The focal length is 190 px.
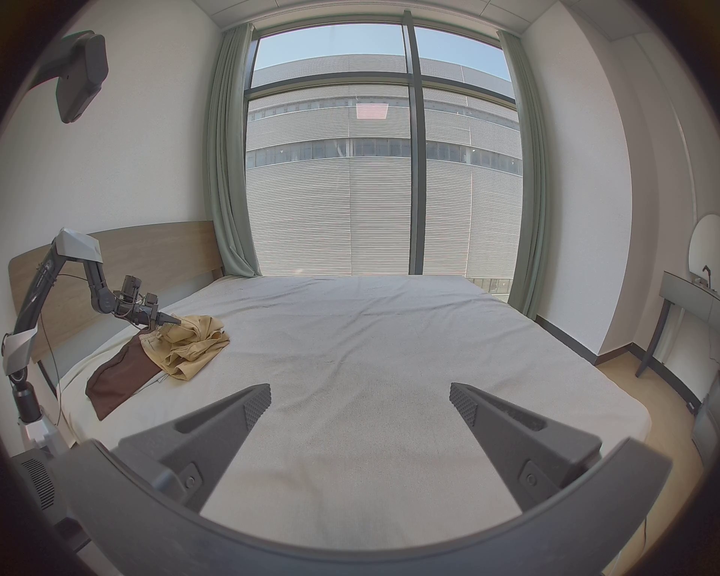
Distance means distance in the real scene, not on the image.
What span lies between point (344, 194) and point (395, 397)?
1.416 m

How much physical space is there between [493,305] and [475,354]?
504 mm

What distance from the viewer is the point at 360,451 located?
0.914 feet

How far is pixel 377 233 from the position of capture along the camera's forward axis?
1512 millimetres

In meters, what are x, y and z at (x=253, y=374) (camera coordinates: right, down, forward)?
(-0.289, 0.233, 0.462)

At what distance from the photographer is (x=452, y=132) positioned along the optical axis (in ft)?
3.866

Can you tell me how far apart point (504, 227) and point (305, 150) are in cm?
174.4

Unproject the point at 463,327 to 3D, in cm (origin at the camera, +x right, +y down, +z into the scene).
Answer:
(39.8, 15.1, 68.4)

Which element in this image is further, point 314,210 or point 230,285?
point 314,210

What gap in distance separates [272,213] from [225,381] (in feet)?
4.440

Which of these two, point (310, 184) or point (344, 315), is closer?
point (344, 315)

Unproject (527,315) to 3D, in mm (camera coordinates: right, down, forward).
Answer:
(1490, 242, 1376)

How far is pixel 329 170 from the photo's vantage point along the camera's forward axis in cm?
135.3

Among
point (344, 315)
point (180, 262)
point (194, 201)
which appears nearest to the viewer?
point (344, 315)

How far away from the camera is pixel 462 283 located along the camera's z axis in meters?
1.245

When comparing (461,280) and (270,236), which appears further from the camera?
(270,236)

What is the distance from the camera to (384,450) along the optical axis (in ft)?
0.917

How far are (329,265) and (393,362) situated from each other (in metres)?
1.173

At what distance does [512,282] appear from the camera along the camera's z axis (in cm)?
140.2

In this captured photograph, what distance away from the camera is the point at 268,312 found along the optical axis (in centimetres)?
82.6

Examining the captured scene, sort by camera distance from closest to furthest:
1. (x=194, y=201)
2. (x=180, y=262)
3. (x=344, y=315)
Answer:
(x=344, y=315) → (x=180, y=262) → (x=194, y=201)

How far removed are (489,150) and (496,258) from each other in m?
0.918

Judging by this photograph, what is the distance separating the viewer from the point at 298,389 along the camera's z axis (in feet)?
1.389
